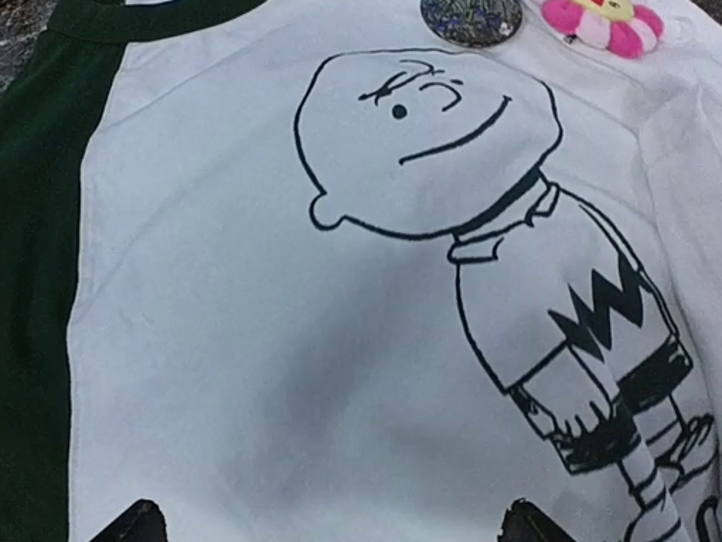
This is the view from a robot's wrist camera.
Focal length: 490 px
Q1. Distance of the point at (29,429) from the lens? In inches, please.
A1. Approximately 6 inches.

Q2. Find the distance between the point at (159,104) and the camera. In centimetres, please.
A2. Approximately 19 centimetres.

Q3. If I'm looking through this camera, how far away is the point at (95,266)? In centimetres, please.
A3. Approximately 18 centimetres.

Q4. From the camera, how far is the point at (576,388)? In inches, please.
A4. Approximately 5 inches.

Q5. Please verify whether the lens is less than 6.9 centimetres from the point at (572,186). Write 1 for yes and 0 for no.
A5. 0

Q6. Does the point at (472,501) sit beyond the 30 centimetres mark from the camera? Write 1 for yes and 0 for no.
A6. 0

